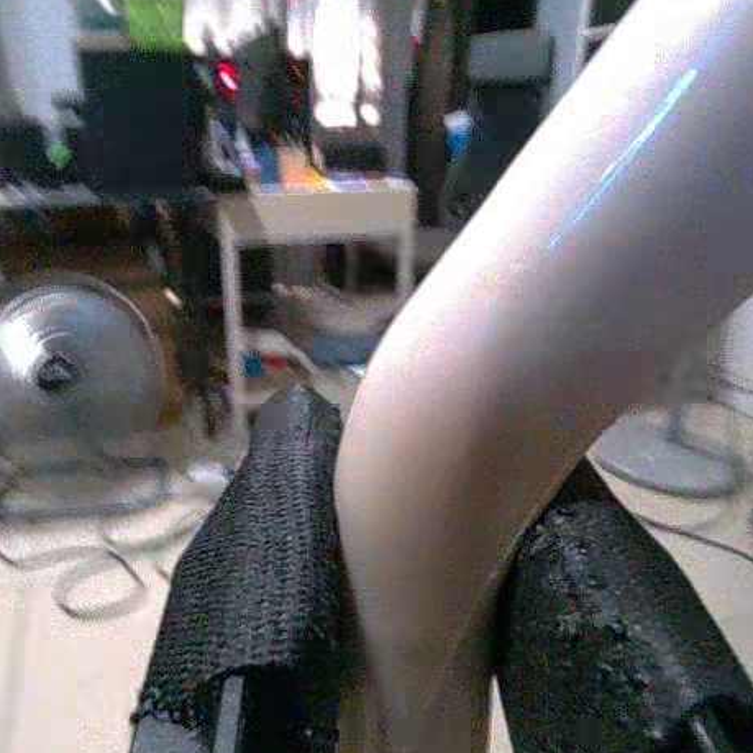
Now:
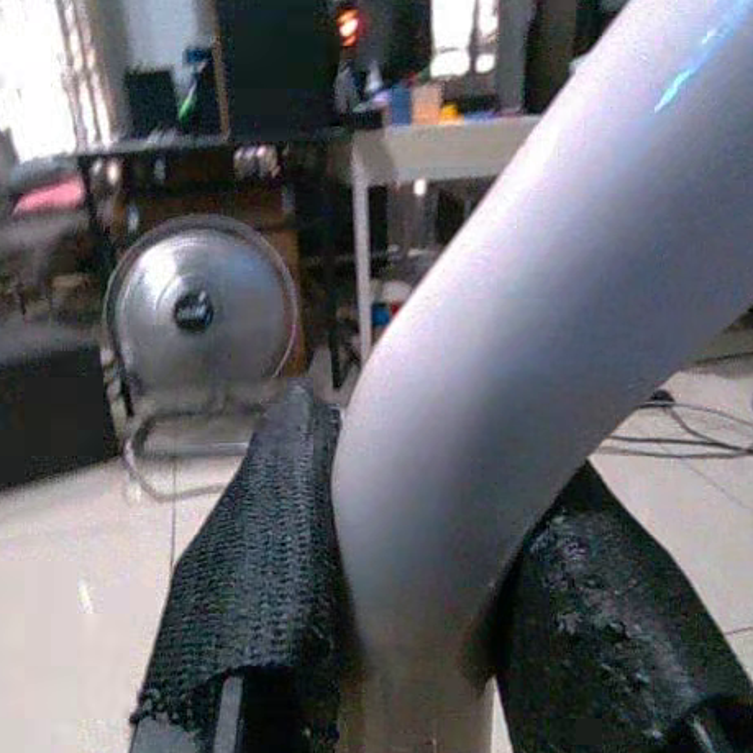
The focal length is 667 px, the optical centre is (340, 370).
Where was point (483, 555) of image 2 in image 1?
on the gripper
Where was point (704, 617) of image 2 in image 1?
on the gripper
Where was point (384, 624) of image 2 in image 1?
moved
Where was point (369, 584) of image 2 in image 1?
moved
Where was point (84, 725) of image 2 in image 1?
out of view
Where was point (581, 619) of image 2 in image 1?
on the gripper
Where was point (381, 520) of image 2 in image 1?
moved
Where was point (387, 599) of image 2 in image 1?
moved
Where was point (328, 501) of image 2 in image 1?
on the gripper
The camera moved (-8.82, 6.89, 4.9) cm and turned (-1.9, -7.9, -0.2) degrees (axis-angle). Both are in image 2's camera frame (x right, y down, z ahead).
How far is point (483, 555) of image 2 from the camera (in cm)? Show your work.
Match in image 1: it moves with the camera, so can't triangulate
Depth by eye ≈ 6.4 cm
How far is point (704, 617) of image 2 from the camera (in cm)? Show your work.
Match in image 1: it moves with the camera, so can't triangulate
Depth by eye ≈ 5.9 cm
